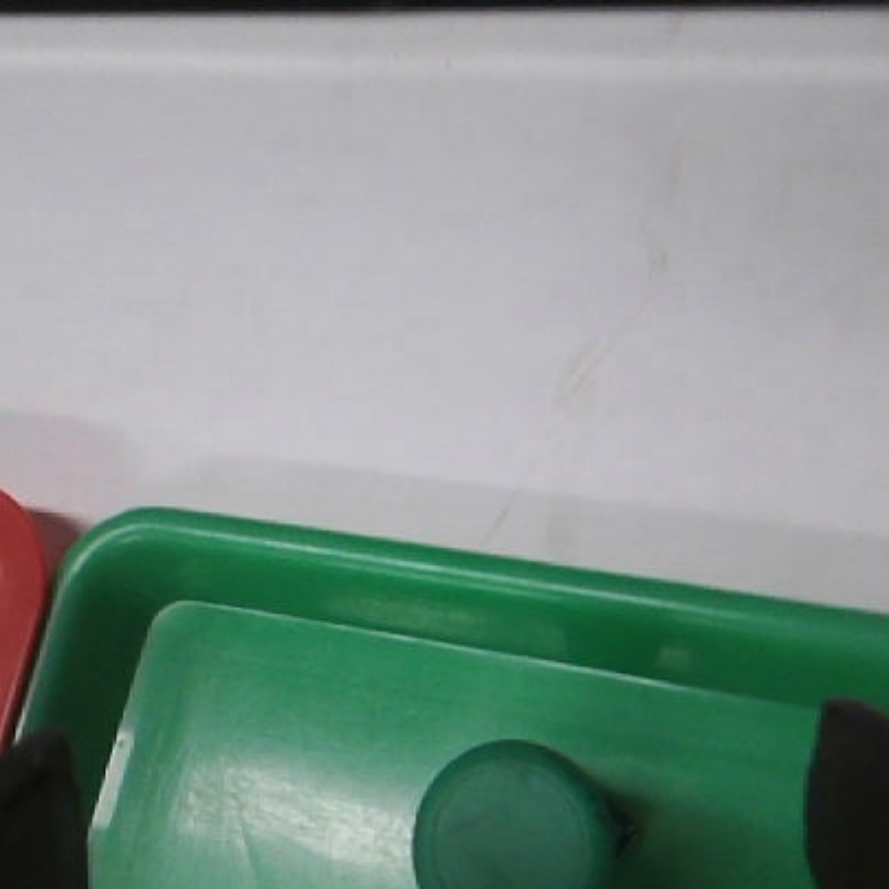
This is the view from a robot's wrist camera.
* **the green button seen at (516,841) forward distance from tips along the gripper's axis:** 6.9 cm.
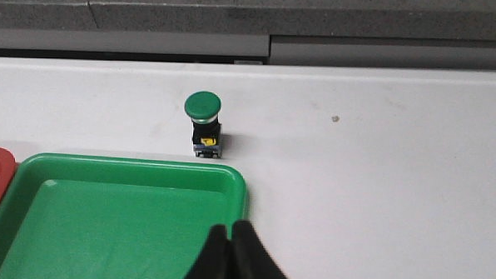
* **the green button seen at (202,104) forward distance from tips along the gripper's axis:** 31.0 cm.
